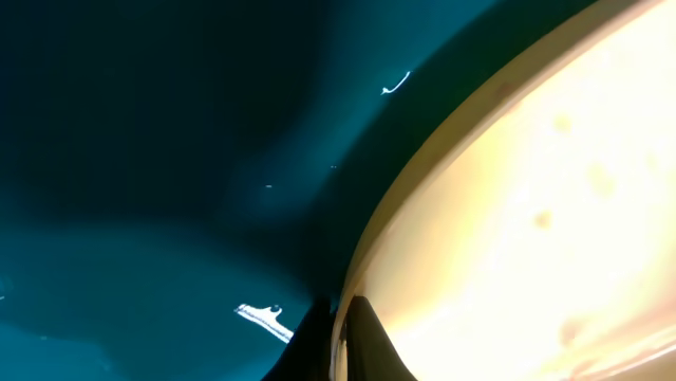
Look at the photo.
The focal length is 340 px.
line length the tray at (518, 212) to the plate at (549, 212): 1.2 cm
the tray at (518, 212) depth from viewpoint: 10.3 cm
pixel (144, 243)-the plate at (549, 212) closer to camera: pixel (144, 243)
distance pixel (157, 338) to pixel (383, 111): 8.8 cm
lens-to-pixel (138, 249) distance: 8.0 cm
